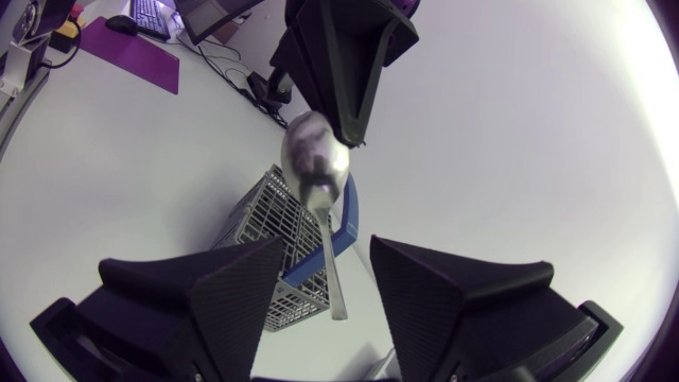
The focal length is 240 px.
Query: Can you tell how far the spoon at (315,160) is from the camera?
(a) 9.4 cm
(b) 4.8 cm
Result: a
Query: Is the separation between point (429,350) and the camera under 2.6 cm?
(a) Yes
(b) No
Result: b
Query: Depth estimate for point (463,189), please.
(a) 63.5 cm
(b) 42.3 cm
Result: a
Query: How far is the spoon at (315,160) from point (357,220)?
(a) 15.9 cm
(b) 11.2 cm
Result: a
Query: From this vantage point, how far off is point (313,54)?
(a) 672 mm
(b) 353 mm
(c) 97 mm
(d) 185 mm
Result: c
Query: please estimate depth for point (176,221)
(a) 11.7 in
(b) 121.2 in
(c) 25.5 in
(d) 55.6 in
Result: a
